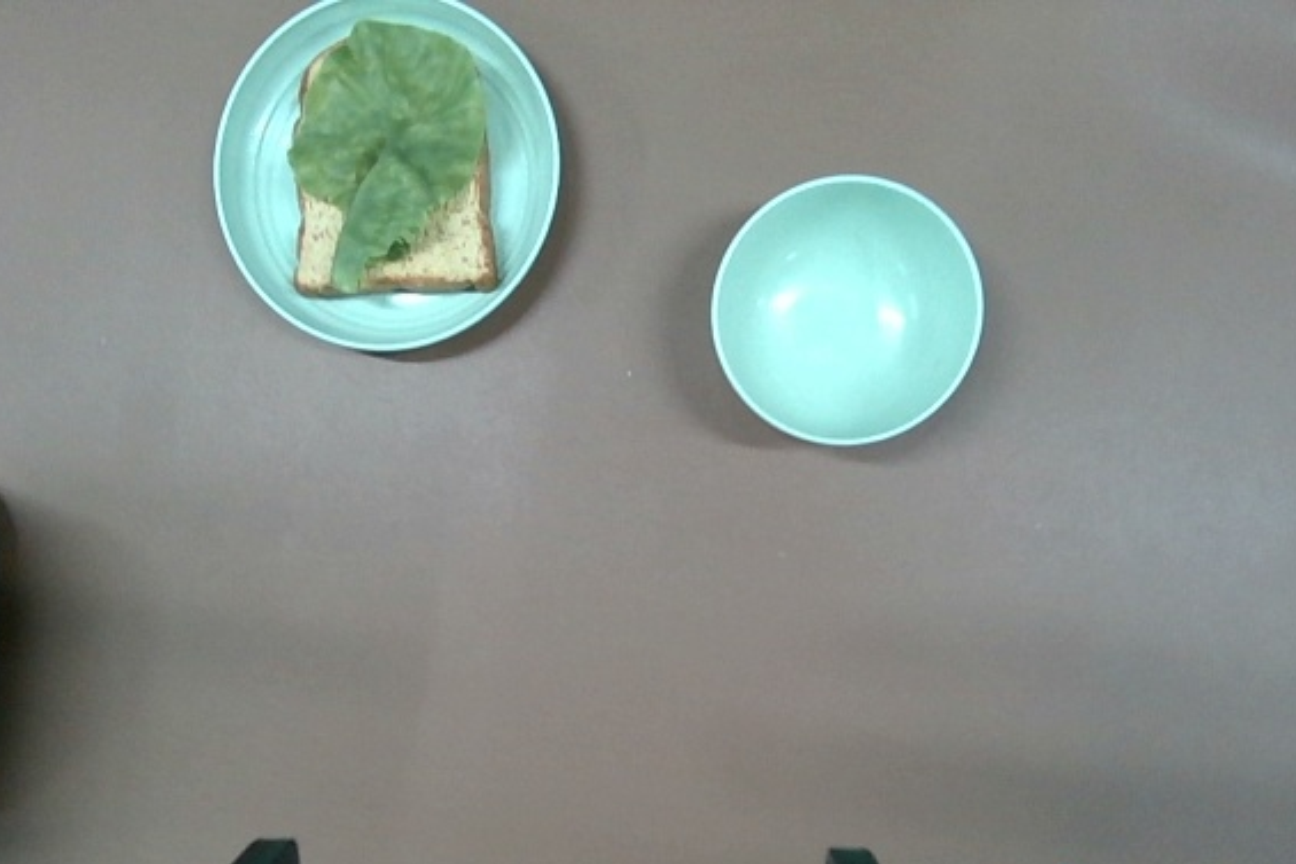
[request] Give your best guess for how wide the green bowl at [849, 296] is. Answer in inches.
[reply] 5.3 inches.
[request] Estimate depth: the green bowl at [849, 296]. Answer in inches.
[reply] 19.3 inches.
